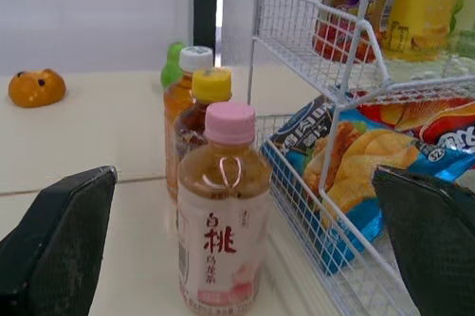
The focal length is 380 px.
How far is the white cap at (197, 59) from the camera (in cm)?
33.4
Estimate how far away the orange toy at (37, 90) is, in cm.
59.7
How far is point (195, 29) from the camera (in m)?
0.865
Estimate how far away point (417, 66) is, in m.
0.328
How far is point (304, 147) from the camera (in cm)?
35.1
